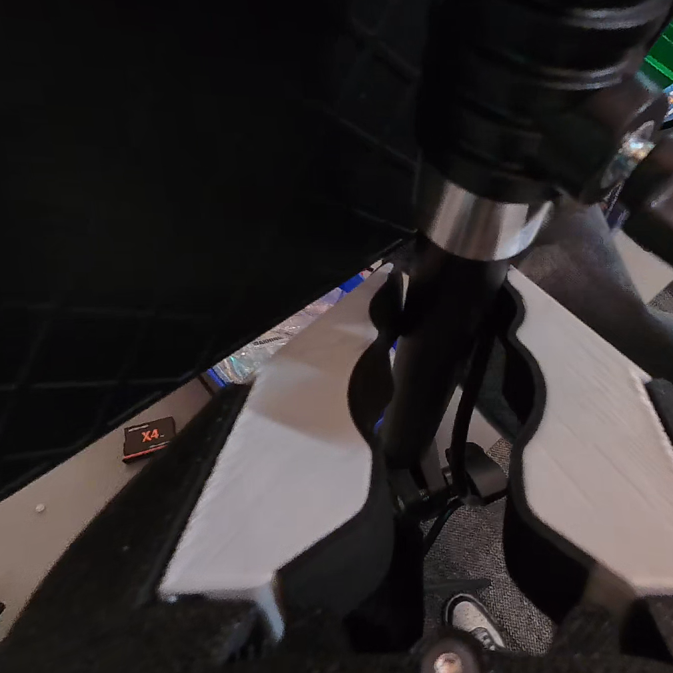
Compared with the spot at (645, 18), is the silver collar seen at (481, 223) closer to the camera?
No.
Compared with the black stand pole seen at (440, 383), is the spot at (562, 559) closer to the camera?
Yes.
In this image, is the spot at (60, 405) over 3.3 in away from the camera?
Yes.
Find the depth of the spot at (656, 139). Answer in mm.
66
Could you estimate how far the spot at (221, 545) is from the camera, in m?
0.073
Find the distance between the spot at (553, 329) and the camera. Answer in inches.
4.0
